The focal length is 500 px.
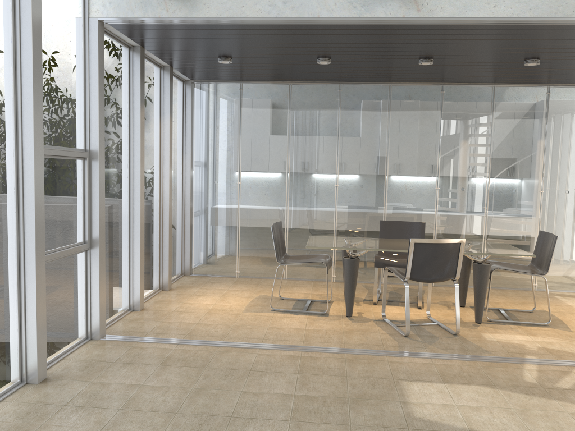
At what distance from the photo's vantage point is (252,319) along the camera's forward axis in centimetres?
500

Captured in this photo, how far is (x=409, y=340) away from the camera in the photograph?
4.49 m

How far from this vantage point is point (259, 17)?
156 inches

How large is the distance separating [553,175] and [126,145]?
5.30 metres

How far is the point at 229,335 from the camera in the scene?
4489mm

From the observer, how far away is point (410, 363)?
3940mm

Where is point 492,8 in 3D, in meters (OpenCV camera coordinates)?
(1.56, -1.58, 3.79)

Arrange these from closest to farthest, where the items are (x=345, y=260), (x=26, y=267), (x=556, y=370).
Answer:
(x=26, y=267)
(x=556, y=370)
(x=345, y=260)

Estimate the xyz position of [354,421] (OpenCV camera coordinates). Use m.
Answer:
(0.40, 1.24, 2.98)

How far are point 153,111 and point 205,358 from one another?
10.1 ft

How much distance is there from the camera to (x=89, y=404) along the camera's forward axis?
3.11 metres

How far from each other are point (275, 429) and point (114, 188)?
287cm

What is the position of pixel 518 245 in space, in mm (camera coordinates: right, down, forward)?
(3052, 398, 6594)

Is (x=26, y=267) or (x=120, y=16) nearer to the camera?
(x=26, y=267)

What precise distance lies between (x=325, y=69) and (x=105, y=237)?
10.2 feet

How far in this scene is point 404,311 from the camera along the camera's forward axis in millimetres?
5465

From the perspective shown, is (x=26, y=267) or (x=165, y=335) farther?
(x=165, y=335)

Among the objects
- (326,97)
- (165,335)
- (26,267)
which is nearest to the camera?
(26,267)

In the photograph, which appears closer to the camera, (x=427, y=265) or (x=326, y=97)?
(x=427, y=265)

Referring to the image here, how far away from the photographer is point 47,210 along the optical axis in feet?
11.9

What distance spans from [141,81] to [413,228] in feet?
11.6

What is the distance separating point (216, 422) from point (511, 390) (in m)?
2.05

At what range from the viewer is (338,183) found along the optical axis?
6.72 m
